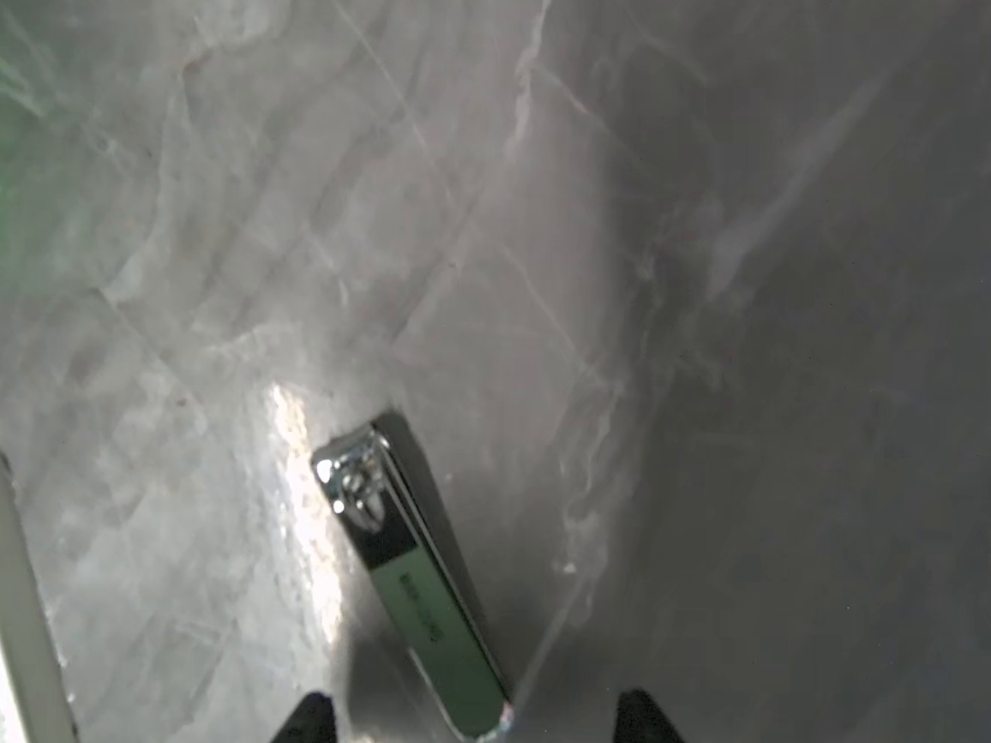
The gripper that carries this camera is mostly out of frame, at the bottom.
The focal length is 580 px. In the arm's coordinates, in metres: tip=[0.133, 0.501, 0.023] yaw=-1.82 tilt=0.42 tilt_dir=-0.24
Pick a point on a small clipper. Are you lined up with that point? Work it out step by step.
Small clipper: at (359, 465)
Going straight down, the gripper lands at: (446, 698)
Error right in the picture ≈ -0.015 m
Error up in the picture ≈ 0.040 m
Picture right, in the arm's axes = (cos(yaw), sin(yaw)) = (cos(-1.82), sin(-1.82)) = (-0.247, -0.969)
Picture up, in the arm's axes = (-sin(yaw), cos(yaw)) = (0.969, -0.247)
Move = error right · picture right + error up · picture up = -0.015 · (-0.247, -0.969) + 0.040 · (0.969, -0.247) = (0.042, 0.005) m
New position = tip + move = (0.133, 0.501) + (0.042, 0.005) = (0.175, 0.506) m
Length of the move = √(0.042² + 0.005²) = 0.042 m
Lined up (within 0.02 m)? 0.042 ≥ 0.02, so no
